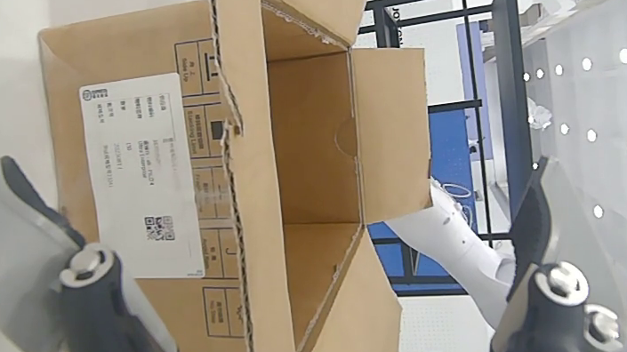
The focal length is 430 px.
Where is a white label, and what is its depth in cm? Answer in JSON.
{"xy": [131, 121], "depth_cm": 26.4}
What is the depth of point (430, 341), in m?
3.418
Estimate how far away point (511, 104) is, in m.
1.137
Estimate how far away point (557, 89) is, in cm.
615.2
